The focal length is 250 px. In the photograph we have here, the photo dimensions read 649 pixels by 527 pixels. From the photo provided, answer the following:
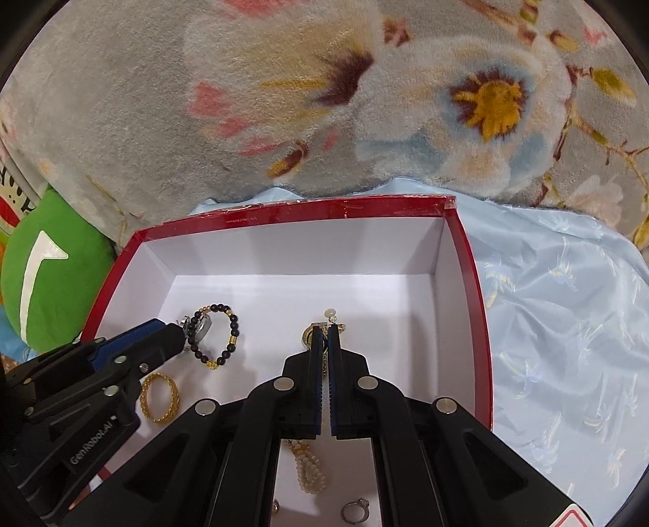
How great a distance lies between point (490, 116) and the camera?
0.143 metres

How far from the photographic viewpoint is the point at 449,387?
0.448 feet

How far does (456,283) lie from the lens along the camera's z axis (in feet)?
0.469

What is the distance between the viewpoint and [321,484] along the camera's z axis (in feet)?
0.437

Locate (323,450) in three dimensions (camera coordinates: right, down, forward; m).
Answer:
(-0.002, 0.132, 0.152)

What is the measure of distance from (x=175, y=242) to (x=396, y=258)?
22.5cm

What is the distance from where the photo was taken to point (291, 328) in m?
0.218

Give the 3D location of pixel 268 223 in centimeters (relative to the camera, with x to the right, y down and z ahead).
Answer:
(-4.6, -3.9, 19.4)

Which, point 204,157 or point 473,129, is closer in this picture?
point 473,129

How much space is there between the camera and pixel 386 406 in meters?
0.066

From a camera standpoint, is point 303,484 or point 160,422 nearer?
point 303,484

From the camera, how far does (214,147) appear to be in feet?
0.698

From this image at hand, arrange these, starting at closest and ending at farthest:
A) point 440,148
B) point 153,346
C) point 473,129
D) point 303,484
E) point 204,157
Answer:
1. point 153,346
2. point 303,484
3. point 473,129
4. point 440,148
5. point 204,157

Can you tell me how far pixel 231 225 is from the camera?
20.2 centimetres

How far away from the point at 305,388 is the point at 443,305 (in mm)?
138

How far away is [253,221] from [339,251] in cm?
7.6

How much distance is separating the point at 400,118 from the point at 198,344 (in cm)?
28.4

